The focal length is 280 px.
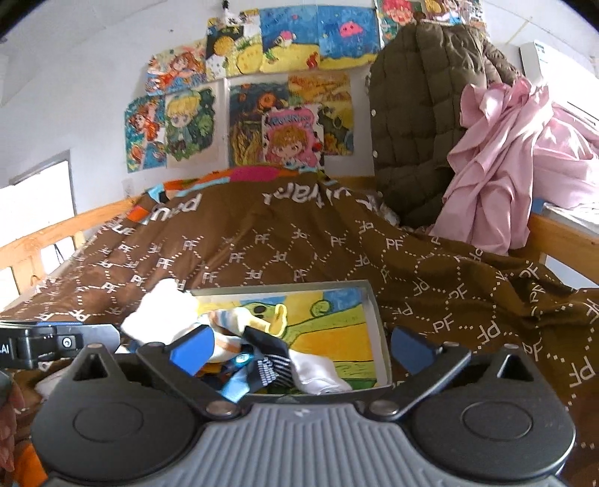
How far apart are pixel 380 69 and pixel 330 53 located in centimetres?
37.5

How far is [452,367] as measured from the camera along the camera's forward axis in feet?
0.224

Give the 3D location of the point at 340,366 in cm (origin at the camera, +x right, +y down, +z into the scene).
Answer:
(4.7, 13.5, 33.3)

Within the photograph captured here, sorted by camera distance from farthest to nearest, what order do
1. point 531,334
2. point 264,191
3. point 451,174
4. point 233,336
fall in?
point 264,191 → point 451,174 → point 233,336 → point 531,334

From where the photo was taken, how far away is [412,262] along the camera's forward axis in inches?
16.70

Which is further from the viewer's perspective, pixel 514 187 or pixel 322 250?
pixel 322 250

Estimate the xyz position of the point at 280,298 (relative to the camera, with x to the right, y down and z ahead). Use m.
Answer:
(-0.040, 0.069, 0.495)

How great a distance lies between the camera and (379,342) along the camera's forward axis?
1.111 ft

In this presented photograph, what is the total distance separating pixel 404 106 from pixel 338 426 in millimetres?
816

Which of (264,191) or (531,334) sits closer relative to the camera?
(531,334)

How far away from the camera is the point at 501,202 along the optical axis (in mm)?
353

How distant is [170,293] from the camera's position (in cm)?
36.0

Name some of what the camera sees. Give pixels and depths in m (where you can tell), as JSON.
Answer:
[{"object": "tray", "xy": [378, 330], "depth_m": 0.360}, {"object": "black sock", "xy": [270, 360], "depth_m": 0.297}, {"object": "wall", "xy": [106, 81], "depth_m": 0.957}, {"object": "wooden bed rail", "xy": [56, 240]}, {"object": "white sock", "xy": [318, 377], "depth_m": 0.267}]

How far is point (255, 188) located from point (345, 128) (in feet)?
1.827

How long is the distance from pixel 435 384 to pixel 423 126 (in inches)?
29.35

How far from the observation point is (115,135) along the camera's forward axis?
1.065 m

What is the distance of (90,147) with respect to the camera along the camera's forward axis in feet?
3.557

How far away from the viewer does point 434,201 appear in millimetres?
630
